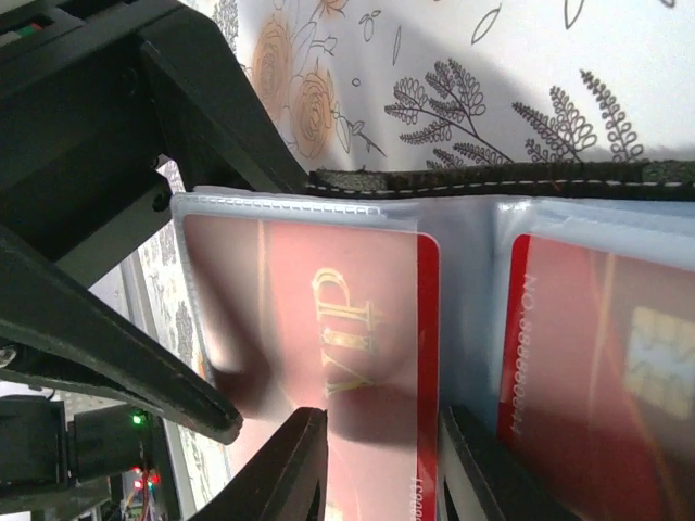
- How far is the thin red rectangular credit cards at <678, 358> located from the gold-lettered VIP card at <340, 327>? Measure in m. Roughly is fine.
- 0.06 m
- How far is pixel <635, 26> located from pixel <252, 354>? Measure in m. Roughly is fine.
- 0.09 m
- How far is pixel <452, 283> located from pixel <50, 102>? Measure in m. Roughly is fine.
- 0.10 m
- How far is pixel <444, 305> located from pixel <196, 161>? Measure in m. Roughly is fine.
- 0.09 m
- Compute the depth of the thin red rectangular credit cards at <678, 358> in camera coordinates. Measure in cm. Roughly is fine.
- 5 cm
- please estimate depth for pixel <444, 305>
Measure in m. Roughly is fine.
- 0.08 m
